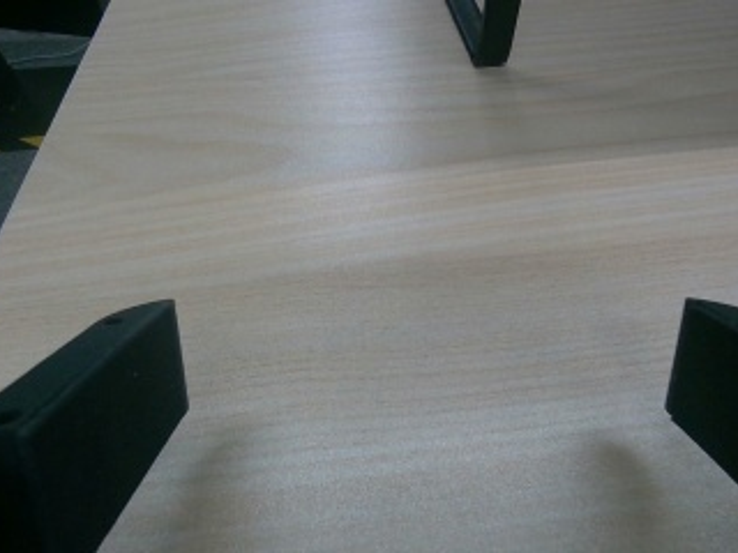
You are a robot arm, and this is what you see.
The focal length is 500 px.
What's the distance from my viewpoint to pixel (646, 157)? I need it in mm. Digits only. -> 157
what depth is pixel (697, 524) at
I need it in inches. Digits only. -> 3.6
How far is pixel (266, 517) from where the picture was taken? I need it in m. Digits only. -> 0.095
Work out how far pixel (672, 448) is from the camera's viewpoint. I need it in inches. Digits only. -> 3.9
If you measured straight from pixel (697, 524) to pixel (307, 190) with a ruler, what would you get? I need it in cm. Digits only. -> 12.4
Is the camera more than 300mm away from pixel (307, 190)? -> No
